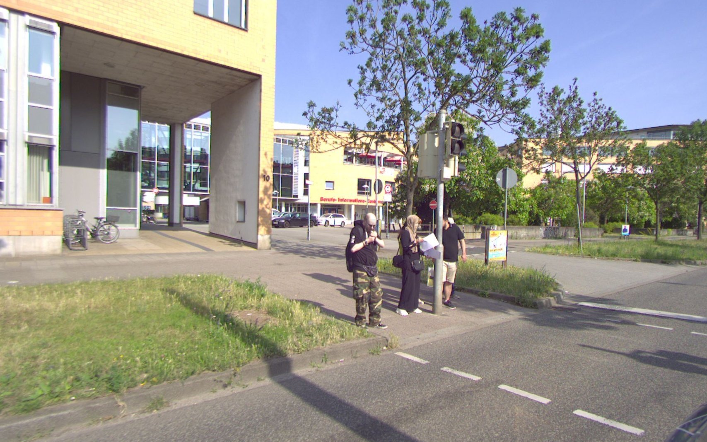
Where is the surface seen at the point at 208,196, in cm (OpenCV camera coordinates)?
(-702, -112, 2006)

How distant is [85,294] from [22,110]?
7.60 m

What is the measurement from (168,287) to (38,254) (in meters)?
6.43

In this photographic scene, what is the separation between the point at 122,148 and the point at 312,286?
1295cm

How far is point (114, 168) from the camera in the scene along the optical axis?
67.7 ft

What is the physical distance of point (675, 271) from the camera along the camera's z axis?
13828 mm

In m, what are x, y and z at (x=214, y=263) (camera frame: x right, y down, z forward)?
(-3.88, 1.15, 11.56)

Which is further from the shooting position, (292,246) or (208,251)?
(292,246)

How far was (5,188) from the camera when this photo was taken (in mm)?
11300

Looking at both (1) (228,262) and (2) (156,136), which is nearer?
(1) (228,262)

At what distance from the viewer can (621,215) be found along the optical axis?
5259cm

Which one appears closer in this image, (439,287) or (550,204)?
(439,287)

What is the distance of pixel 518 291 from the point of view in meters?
8.32

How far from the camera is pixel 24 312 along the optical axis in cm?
603

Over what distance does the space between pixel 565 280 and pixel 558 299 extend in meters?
3.08

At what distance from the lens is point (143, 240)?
16.6 meters

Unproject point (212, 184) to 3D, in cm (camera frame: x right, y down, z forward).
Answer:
(-679, -167, 1987)

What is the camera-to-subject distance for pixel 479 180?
29011 millimetres

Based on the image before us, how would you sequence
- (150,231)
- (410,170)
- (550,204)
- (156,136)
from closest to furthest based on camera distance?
1. (150,231)
2. (410,170)
3. (550,204)
4. (156,136)

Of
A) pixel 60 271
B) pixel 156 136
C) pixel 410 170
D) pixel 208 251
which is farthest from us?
pixel 156 136

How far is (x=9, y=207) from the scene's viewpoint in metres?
11.3

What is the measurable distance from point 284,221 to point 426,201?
12491mm

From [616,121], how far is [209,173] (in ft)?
63.5
